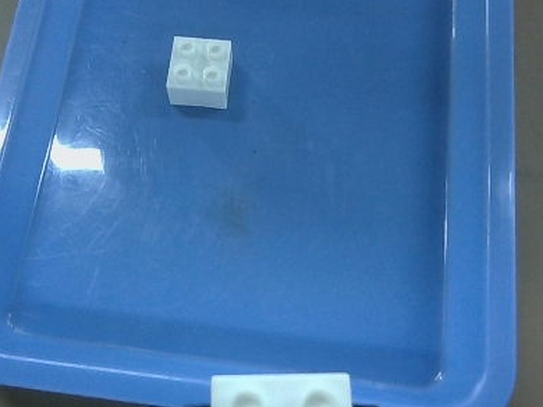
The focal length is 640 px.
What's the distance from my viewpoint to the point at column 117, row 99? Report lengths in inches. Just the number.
14.1
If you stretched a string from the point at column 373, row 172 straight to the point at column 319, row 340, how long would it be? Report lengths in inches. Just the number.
3.7
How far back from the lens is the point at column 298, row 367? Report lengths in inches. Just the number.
12.3
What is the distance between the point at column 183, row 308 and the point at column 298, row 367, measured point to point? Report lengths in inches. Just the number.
2.5
